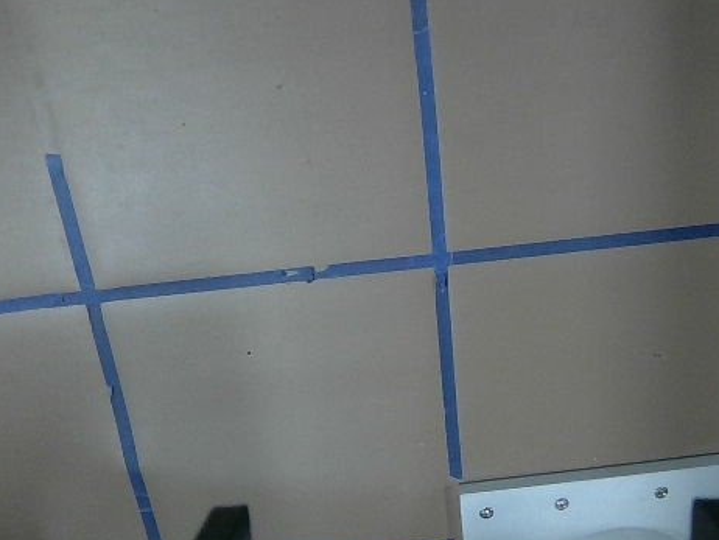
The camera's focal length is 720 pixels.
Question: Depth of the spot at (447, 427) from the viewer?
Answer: Roughly 55.5 cm from the viewpoint.

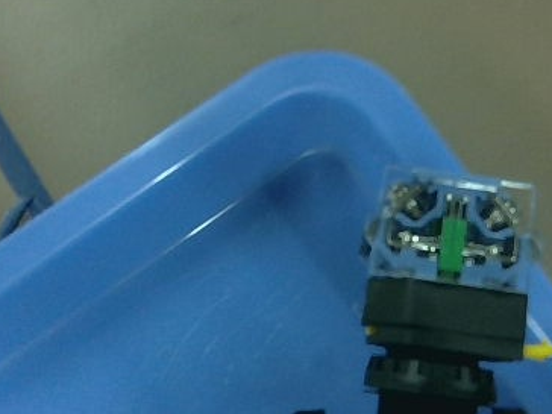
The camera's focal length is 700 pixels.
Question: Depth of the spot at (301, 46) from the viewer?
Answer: Roughly 28.2 cm from the viewpoint.

